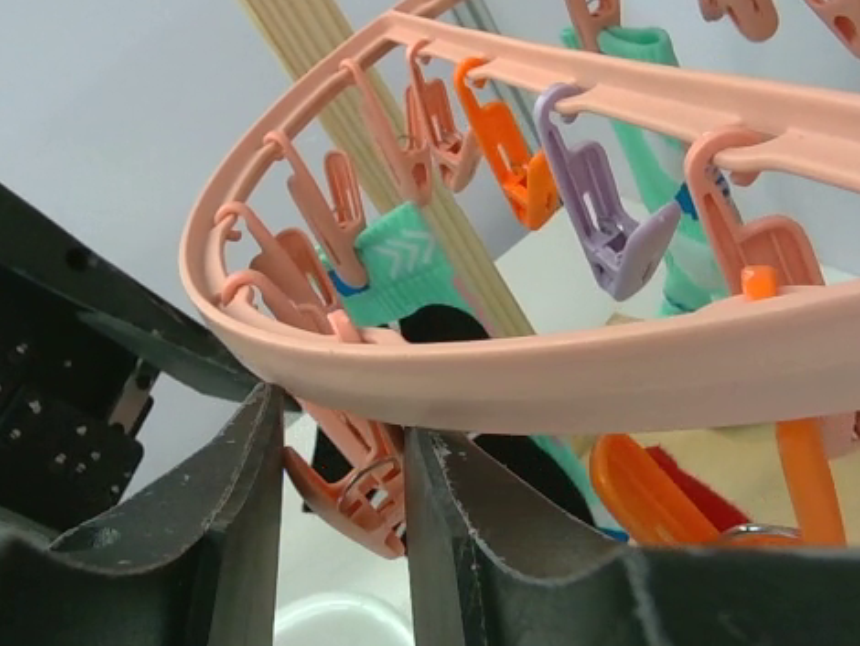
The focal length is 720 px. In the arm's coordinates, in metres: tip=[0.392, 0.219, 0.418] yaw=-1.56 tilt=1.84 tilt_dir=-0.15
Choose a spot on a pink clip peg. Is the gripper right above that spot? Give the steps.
Pink clip peg: at (352, 495)
Where the gripper would land: (359, 411)
Error right in the image ≈ -0.012 m
Error up in the image ≈ -0.003 m
Image right, in the arm's axes = (cos(yaw), sin(yaw)) = (cos(-1.56), sin(-1.56)) = (0.011, -1.000)
Image up, in the arm's axes = (-sin(yaw), cos(yaw)) = (1.000, 0.011)
Move = error right × image right + error up × image up = -0.012 × (0.011, -1.000) + (-0.003) × (1.000, 0.011) = (-0.003, 0.012) m
New position = tip + move = (0.392, 0.219) + (-0.003, 0.012) = (0.389, 0.231) m
Distance to move = √((-0.003)² + 0.012²) = 0.012 m
Lined up (within 0.02 m)? 0.012 < 0.02, so yes
